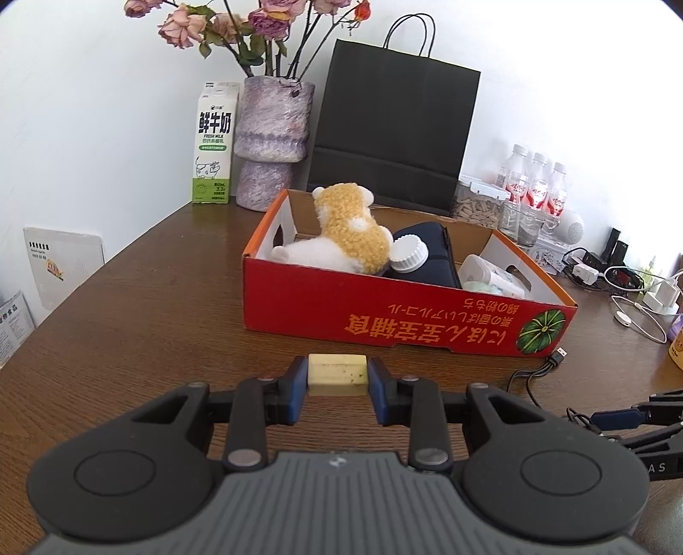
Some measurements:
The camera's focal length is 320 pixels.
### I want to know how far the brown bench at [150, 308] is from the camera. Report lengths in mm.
269 mm

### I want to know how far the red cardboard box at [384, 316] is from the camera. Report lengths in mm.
259 mm

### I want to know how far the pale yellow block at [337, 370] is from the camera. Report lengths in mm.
129 mm

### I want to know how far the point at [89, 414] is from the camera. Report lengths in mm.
156 mm

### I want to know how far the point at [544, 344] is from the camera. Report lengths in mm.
285 mm

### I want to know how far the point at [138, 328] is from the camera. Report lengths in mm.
242 mm

